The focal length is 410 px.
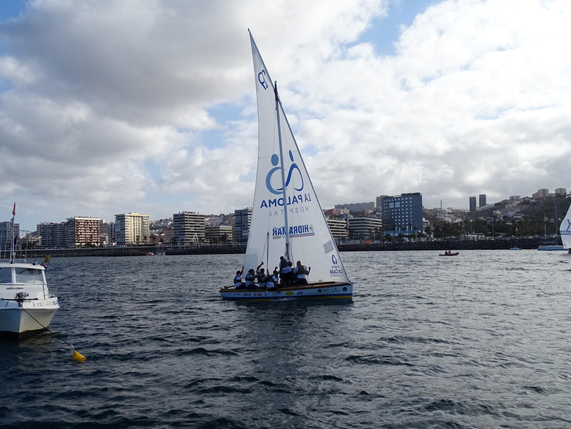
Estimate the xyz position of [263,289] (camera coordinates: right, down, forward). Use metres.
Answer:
(-1.49, 5.24, 28.28)

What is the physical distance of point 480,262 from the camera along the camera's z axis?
252 feet

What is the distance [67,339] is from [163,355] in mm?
6504

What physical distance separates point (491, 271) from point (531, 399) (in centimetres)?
4793

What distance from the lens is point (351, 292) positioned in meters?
26.7

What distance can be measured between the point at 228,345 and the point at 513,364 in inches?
412

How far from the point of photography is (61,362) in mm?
14934

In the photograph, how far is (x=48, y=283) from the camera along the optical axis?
53.2 metres

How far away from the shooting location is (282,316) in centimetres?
2307

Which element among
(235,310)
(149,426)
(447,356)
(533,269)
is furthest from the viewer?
(533,269)

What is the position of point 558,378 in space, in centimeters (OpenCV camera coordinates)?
(774, 467, 1134)

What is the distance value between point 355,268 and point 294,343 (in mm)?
54381

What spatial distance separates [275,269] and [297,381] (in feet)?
55.7

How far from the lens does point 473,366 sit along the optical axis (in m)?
12.7

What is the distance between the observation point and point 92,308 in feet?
96.2

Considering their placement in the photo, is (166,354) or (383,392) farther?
(166,354)

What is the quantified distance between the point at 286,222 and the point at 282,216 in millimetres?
903

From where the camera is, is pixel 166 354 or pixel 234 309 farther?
pixel 234 309

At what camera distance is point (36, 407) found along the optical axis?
34.7 feet

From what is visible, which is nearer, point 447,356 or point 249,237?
point 447,356

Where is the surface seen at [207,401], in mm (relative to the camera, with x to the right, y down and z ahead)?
(-2013, 4850, 10428)

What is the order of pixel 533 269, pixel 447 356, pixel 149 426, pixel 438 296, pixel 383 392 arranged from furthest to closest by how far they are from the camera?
1. pixel 533 269
2. pixel 438 296
3. pixel 447 356
4. pixel 383 392
5. pixel 149 426

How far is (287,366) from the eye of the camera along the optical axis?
13600 mm
